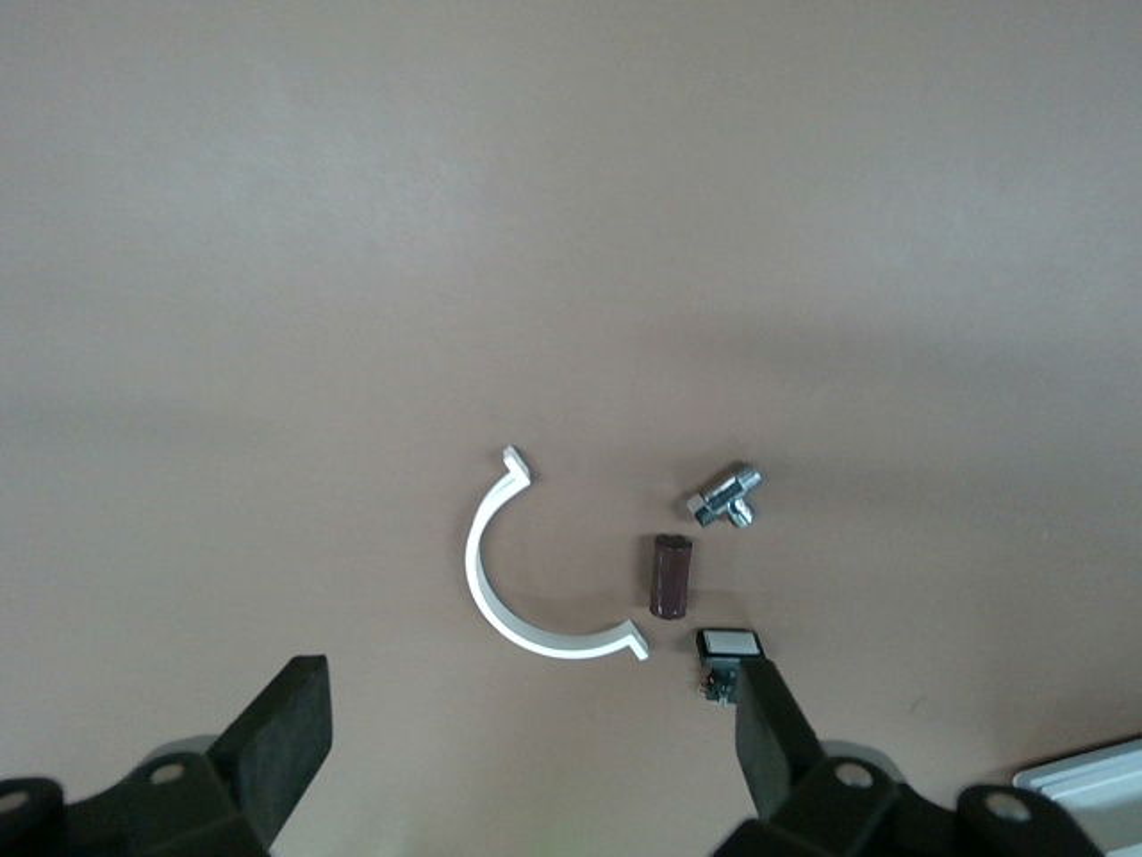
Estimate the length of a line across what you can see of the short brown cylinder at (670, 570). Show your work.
Physical span ~ 6.6 cm
Opposite edges: (668, 619), (673, 535)
Apparent span = sqrt((673 - 668)**2 + (619 - 535)**2) = 84 px
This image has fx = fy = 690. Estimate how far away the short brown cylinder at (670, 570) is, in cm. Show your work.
Distance = focal length * physical span / apparent span = 690 * 6.6 / 84 = 54.2 cm
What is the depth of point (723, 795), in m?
0.611
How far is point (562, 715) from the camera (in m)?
0.588
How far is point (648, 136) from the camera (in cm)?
47.2
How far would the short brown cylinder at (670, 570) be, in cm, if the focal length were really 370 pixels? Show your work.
Distance = focal length * physical span / apparent span = 370 * 6.6 / 84 = 29.1 cm
